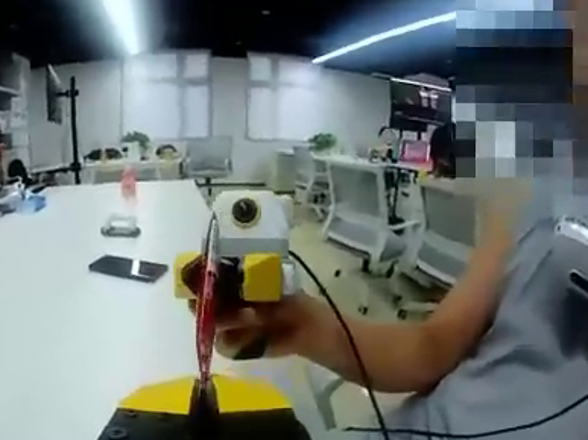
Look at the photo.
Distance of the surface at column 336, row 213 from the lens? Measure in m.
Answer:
2.156 m.
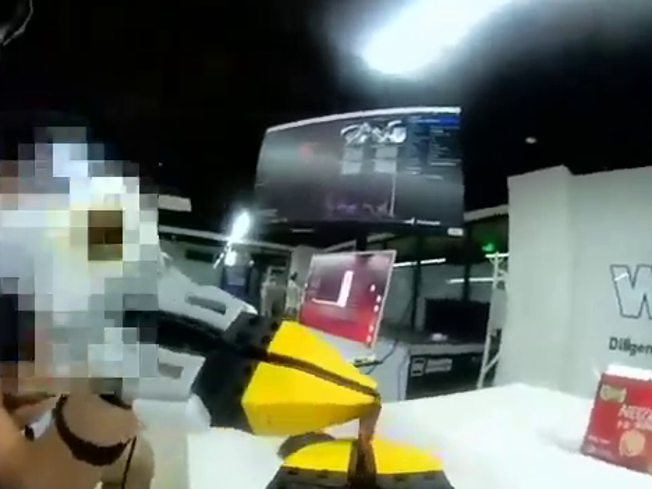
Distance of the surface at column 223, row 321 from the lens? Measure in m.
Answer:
0.126 m.
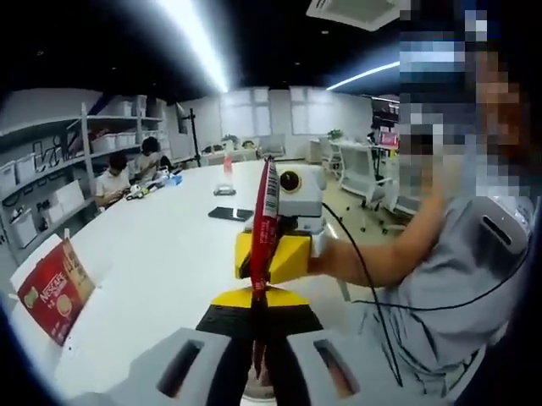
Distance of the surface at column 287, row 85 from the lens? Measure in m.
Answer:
4.400 m.
